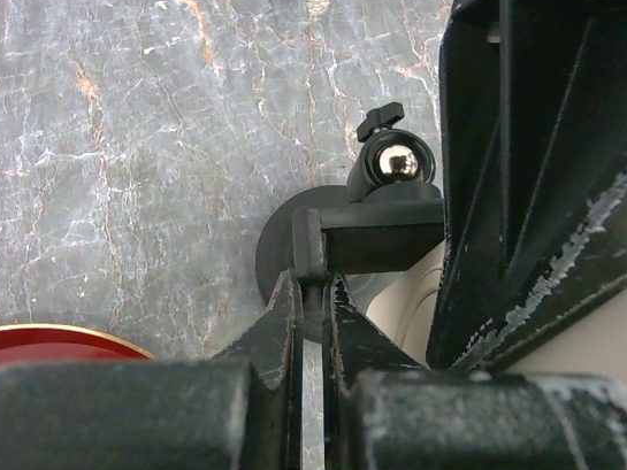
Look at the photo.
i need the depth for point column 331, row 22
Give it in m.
0.380 meters

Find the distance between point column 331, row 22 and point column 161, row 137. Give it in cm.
17.3 centimeters

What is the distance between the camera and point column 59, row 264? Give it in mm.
321 millimeters

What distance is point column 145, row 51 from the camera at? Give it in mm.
370 millimeters

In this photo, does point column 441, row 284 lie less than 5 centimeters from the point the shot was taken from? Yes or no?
no

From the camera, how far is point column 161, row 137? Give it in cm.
34.9 centimeters

